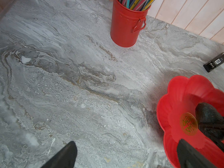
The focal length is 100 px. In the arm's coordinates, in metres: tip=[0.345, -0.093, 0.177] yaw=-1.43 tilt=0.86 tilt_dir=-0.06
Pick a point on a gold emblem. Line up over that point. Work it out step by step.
Gold emblem: pixel (188, 124)
Spot straight below the gripper: (110, 136)
Offset right in the picture ≈ 0.226 m
Offset up in the picture ≈ 0.026 m
Picture right, in the arm's axes = (cos(yaw), sin(yaw)) = (cos(-1.43), sin(-1.43)) = (0.140, -0.990)
Picture up, in the arm's axes = (-sin(yaw), cos(yaw)) = (0.990, 0.140)
Move = offset right × picture right + offset up × picture up = 0.226 × (0.140, -0.990) + 0.026 × (0.990, 0.140) = (0.057, -0.220) m
New position = tip + move = (0.345, -0.093) + (0.057, -0.220) = (0.402, -0.313) m
Distance to move = √(0.057² + (-0.220)²) = 0.227 m
Lined up to begin with (within 0.02 m)? 0.227 ≥ 0.02, so no
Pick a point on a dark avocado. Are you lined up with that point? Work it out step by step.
Dark avocado: pixel (208, 115)
Spot straight below the gripper: (110, 136)
Offset right in the picture ≈ 0.248 m
Offset up in the picture ≈ 0.045 m
Picture right, in the arm's axes = (cos(yaw), sin(yaw)) = (cos(-1.43), sin(-1.43)) = (0.140, -0.990)
Picture up, in the arm's axes = (-sin(yaw), cos(yaw)) = (0.990, 0.140)
Move = offset right × picture right + offset up × picture up = 0.248 × (0.140, -0.990) + 0.045 × (0.990, 0.140) = (0.079, -0.239) m
New position = tip + move = (0.345, -0.093) + (0.079, -0.239) = (0.424, -0.332) m
Distance to move = √(0.079² + (-0.239)²) = 0.252 m
Lined up (within 0.02 m)? 0.252 ≥ 0.02, so no
